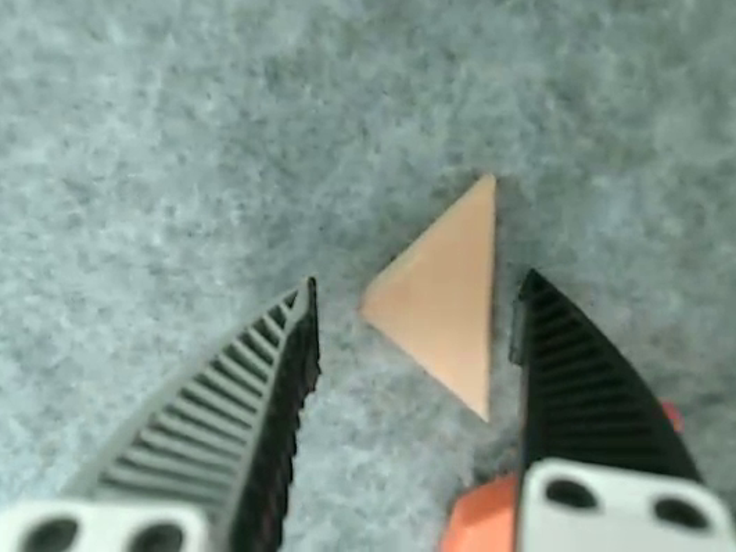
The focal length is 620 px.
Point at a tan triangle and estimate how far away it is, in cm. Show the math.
Position in the image: (430, 298)
Endpoints: (365, 292), (491, 297)
Span in pixels = √((491 - 365)² + (297 - 292)²) = 126 px
Actual span ≈ 2.4 cm
Depth = focal length · actual span / span in pixels = 620 · 2.4 / 126 = 11.8 cm
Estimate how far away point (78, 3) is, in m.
0.11
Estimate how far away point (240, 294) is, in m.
0.13
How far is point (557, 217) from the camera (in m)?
0.12
